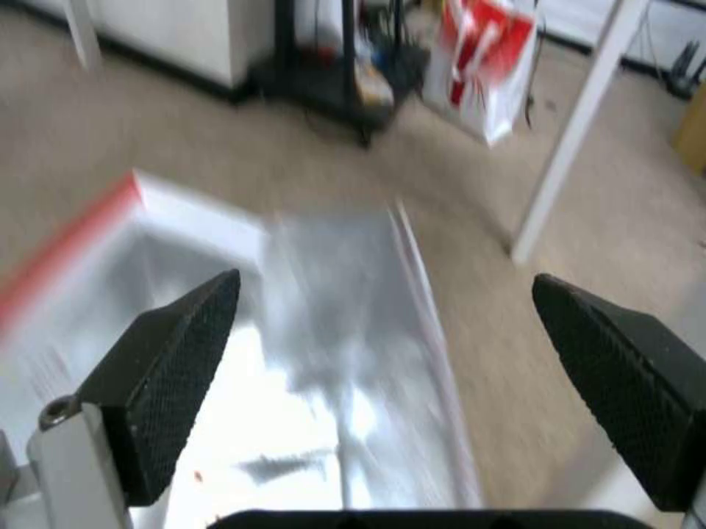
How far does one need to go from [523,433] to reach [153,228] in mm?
500

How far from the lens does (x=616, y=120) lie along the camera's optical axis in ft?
5.078

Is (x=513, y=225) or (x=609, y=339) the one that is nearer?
(x=609, y=339)

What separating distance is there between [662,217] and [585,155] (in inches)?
11.13

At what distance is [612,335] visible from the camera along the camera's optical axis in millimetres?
85

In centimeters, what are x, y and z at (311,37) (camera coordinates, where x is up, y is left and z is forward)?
(51.7, 12.7, 105.3)

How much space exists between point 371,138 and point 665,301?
0.753m

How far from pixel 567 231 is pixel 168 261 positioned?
0.937 m

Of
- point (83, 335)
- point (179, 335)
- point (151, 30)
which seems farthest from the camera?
point (151, 30)

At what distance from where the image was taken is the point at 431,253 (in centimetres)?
74.8

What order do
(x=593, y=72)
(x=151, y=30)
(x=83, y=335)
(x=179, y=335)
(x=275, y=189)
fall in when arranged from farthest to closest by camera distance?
(x=151, y=30) → (x=275, y=189) → (x=593, y=72) → (x=83, y=335) → (x=179, y=335)

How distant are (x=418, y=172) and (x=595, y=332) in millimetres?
891

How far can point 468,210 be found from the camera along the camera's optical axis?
0.875 meters

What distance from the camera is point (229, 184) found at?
77.3cm

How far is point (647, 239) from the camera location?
0.949 m

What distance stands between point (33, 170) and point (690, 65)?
3090 millimetres

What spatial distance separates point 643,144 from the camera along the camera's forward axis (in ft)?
4.663

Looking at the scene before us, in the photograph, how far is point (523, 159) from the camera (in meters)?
1.120

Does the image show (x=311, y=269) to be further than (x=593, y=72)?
No

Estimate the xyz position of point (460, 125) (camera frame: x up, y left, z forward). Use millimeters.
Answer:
(358, -350, 1176)

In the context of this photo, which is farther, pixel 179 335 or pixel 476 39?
pixel 476 39

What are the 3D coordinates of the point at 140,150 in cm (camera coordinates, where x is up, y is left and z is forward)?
(20.0, 47.7, 79.2)

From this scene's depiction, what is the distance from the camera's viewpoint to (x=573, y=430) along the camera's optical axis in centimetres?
52.3
